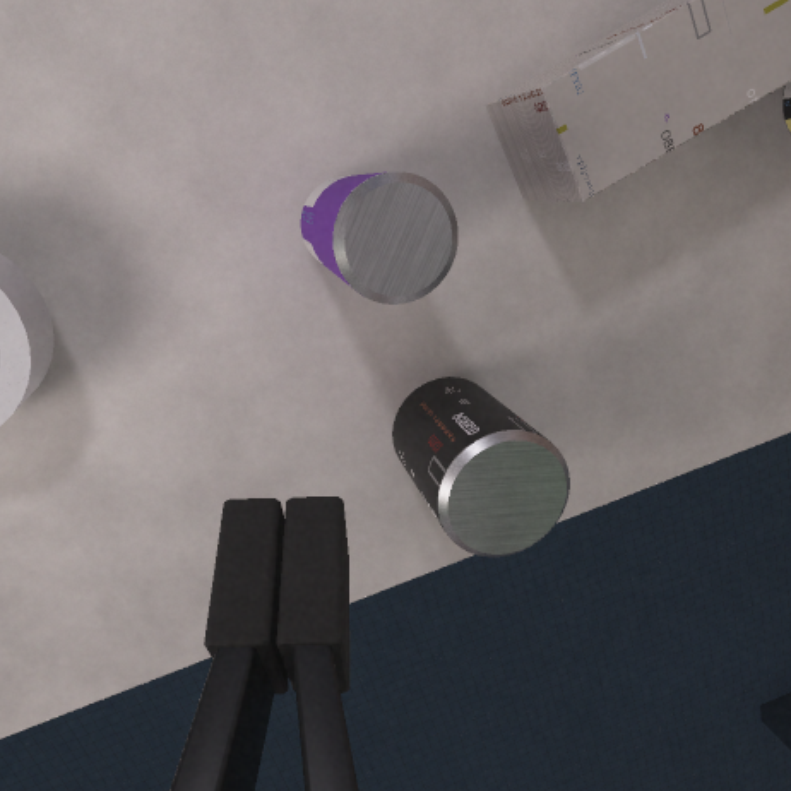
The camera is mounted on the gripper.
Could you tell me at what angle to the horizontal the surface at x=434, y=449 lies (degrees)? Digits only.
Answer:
90
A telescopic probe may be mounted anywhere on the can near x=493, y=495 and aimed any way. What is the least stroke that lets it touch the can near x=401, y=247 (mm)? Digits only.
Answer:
86
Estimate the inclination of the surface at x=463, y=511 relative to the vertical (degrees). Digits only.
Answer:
90
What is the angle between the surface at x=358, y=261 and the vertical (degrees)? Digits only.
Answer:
88
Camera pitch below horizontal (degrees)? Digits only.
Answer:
68
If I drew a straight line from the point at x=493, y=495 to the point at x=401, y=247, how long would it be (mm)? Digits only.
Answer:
143
